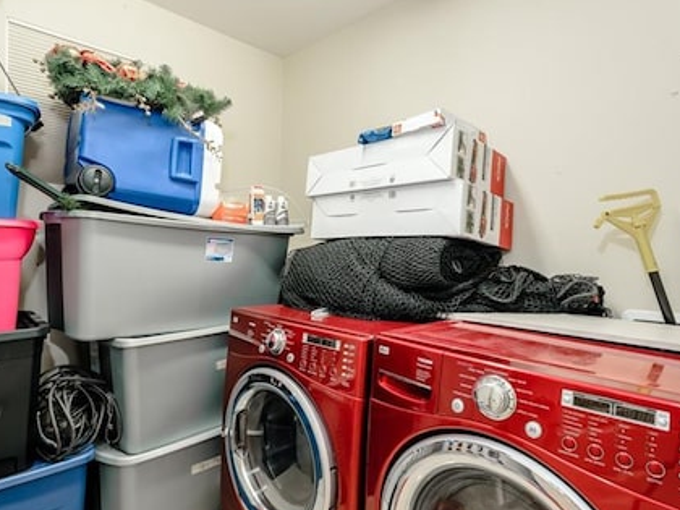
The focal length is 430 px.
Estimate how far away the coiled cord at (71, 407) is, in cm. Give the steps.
Opposite edges: (62, 365), (62, 460)
Real size ≈ 31.6 cm
Size in the image = 460 - 365 = 95 px
Depth = focal length * real size / size in the image = 430 * 31.6 / 95 = 143.0 cm
